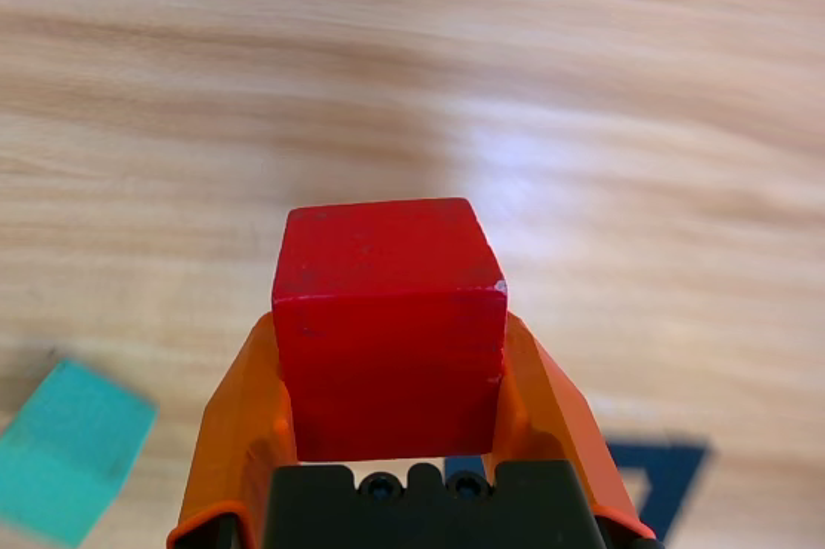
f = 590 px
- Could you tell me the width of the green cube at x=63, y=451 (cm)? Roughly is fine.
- About 4 cm.
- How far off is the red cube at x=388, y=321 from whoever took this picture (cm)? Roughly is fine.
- About 11 cm.
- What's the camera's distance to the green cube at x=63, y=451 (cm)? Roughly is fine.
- About 18 cm.
